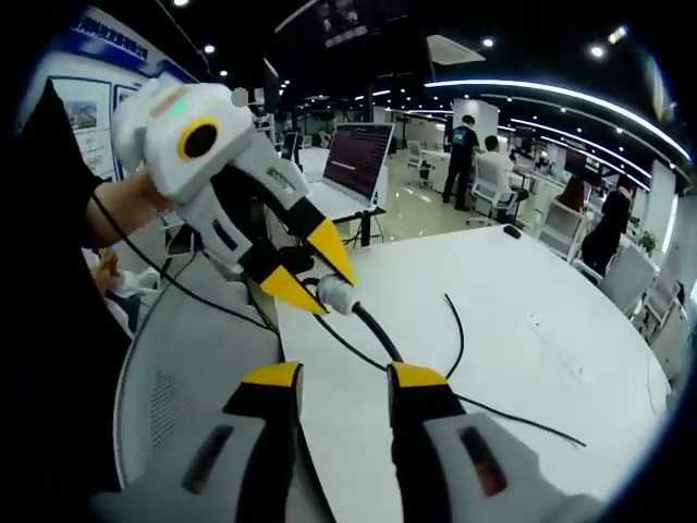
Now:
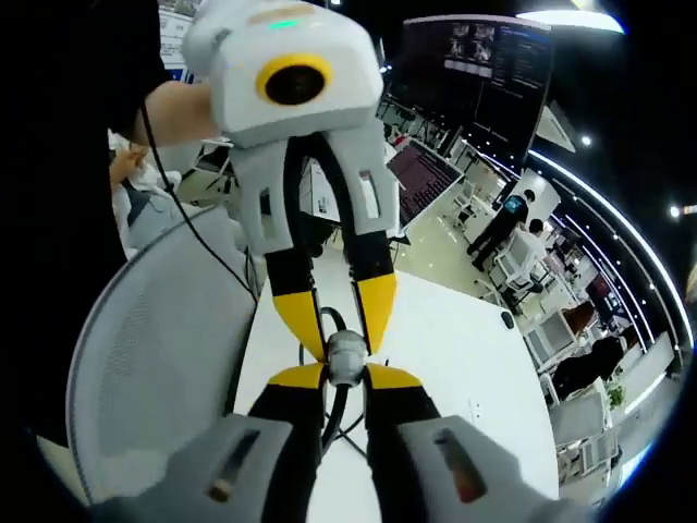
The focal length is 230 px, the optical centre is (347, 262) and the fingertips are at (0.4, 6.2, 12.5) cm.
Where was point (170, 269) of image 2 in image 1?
[177, 332]
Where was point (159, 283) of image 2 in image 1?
[173, 352]
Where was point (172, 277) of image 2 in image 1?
[181, 338]
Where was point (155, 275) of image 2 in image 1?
[164, 345]
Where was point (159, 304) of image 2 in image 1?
[180, 367]
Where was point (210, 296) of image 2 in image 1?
[229, 343]
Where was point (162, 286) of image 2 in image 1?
[177, 351]
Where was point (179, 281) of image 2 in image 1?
[190, 340]
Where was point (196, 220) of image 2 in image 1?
[181, 278]
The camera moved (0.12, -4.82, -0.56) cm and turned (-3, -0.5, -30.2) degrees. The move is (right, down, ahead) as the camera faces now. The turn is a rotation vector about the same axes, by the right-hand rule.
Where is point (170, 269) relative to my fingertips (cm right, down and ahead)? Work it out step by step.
Match in image 1: (177, 332)
Lens distortion: too large to triangulate
Estimated depth ~ 21.1 cm
Right of the camera ~ -20.8 cm
Down from the camera ~ 0.8 cm
Offset = (right, down, depth) - fingertips = (-20.8, 0.8, 21.1) - (0.4, 6.2, 12.5) = (-21.2, -5.4, 8.6) cm
Is that point where the fingertips would close? no
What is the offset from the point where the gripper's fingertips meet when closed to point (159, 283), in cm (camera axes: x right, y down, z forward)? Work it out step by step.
Match in image 1: (173, 352)
Lens distortion: too large to triangulate
Estimated depth ~ 19.4 cm
Right of the camera ~ -21.2 cm
Down from the camera ~ 2.4 cm
Offset = (right, down, depth) - fingertips = (-21.2, 2.4, 19.4) - (0.4, 6.2, 12.5) = (-21.6, -3.8, 6.9) cm
Is that point where the fingertips would close? no
